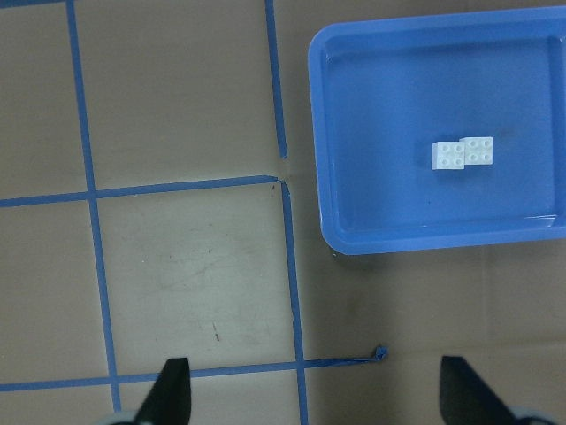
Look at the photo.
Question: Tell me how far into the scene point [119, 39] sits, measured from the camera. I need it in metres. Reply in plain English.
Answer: I'd say 0.504 m.

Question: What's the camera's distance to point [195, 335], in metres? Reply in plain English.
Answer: Looks like 0.526 m.

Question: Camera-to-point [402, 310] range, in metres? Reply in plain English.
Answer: Maybe 0.519 m.

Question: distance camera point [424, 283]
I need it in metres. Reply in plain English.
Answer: I'd estimate 0.517 m.

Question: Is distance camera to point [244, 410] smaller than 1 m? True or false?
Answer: True.

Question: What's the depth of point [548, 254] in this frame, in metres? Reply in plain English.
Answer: 0.511 m or so.

